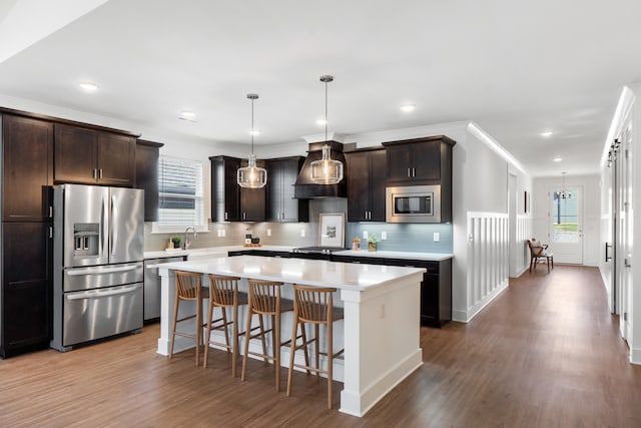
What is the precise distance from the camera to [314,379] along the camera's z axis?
3.43 m

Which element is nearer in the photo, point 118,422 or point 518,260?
point 118,422

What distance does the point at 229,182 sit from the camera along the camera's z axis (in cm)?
676

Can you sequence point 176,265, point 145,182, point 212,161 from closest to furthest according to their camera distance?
point 176,265
point 145,182
point 212,161

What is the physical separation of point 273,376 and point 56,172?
3110 mm

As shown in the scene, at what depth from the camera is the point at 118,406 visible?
294 cm

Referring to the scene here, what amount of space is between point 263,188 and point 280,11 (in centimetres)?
468

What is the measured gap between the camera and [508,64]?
3262 millimetres

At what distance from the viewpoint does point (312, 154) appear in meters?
6.20

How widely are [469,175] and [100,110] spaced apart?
186 inches

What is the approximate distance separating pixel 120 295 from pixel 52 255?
0.81m

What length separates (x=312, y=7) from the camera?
240 centimetres

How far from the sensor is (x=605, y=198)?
8.06m

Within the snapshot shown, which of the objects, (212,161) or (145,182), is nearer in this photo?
(145,182)

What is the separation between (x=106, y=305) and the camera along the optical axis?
445 centimetres

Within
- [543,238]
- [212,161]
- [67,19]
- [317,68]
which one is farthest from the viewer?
[543,238]

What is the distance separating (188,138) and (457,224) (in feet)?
13.8

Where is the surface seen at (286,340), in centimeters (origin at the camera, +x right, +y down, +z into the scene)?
(-32, 119, 381)

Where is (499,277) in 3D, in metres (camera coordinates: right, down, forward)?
(3.31, 1.17, 7.48)

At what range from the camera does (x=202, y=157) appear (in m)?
6.65

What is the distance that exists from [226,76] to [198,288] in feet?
6.48

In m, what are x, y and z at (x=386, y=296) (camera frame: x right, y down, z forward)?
(0.52, 0.66, 3.23)

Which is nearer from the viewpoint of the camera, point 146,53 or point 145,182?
point 146,53
